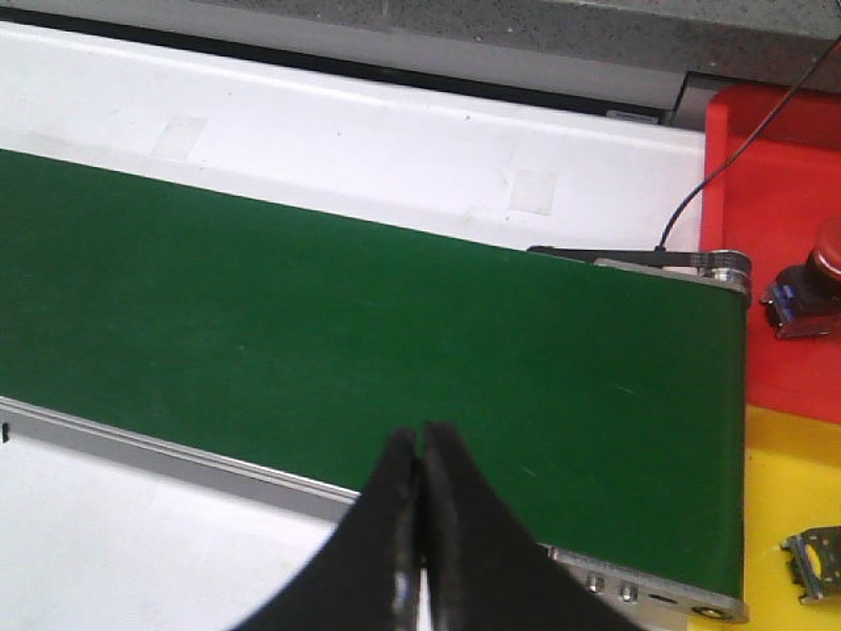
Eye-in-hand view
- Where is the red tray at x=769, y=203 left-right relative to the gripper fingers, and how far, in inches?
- 9.4 inches right
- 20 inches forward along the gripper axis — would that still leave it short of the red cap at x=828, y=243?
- no
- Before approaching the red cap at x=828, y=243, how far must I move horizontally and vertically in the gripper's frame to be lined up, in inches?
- 8.3 inches right, 0.8 inches down
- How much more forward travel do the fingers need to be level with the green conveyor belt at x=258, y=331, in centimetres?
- about 20.7 centimetres
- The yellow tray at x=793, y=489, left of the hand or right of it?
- right
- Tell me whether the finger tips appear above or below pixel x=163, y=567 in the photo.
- above
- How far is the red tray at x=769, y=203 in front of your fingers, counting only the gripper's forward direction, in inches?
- about 13.7 inches
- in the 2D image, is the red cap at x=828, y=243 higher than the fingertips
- yes
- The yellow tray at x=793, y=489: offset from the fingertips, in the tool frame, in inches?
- 7.7 inches right, 5.7 inches down, 7.6 inches forward
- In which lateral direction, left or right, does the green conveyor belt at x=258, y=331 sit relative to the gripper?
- left
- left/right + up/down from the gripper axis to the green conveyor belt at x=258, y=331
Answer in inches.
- 3.4 inches left, 2.4 inches down
